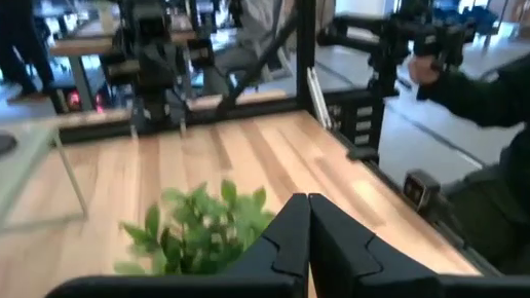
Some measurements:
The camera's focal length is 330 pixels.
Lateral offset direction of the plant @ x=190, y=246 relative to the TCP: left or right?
Left.
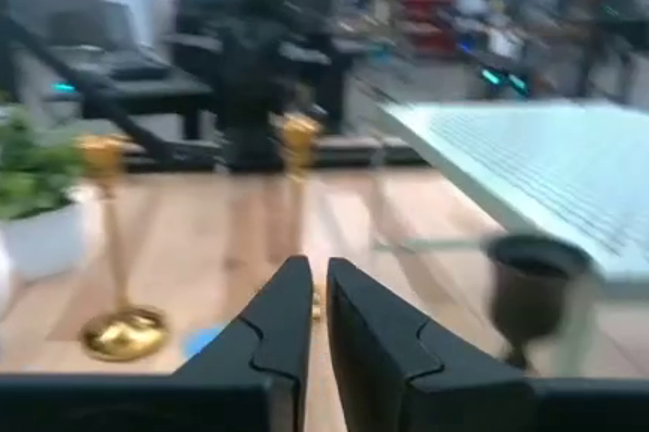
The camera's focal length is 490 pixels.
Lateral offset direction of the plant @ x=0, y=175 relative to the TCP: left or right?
Left.
